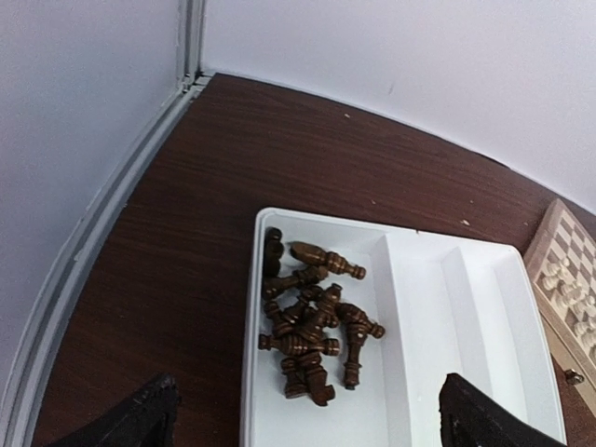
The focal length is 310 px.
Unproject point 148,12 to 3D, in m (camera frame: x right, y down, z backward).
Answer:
(-0.182, -0.252, -0.269)

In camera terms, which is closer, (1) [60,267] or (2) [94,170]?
(1) [60,267]

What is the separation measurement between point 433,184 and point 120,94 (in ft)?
1.282

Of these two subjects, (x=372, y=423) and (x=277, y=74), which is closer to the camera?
(x=372, y=423)

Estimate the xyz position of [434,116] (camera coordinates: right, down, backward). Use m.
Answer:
(0.210, -0.189, -0.465)

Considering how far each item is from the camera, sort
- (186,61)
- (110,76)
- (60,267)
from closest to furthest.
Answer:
(60,267) < (110,76) < (186,61)

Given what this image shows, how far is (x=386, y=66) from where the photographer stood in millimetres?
411

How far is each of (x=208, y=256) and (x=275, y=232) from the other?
6.0cm

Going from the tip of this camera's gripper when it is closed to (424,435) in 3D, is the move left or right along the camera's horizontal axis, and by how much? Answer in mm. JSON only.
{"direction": "right", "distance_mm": 89}

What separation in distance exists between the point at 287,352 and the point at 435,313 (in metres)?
0.142

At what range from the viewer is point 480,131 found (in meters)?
0.469

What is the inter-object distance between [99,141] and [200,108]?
0.136 m

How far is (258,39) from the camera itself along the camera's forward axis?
39.9cm

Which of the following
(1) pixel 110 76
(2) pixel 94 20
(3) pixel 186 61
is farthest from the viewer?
(3) pixel 186 61

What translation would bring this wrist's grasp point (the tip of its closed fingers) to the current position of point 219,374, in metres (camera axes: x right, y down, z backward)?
(-0.061, 0.045, -0.102)

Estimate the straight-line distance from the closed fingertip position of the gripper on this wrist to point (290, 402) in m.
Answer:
0.117

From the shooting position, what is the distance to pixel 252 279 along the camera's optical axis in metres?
0.198

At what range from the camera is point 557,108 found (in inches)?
15.48

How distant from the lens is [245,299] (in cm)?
23.2

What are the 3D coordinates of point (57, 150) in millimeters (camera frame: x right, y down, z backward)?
(-213, -69, -203)

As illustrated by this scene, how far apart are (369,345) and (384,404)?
4.9 cm

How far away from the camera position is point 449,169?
1.343 feet

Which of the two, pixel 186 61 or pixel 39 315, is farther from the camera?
pixel 186 61

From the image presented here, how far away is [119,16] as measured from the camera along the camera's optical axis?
221 mm

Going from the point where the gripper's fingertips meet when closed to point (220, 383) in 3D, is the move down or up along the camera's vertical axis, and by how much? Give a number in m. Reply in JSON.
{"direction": "down", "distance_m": 0.050}

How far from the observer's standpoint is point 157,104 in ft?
1.243

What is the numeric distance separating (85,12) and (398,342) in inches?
14.26
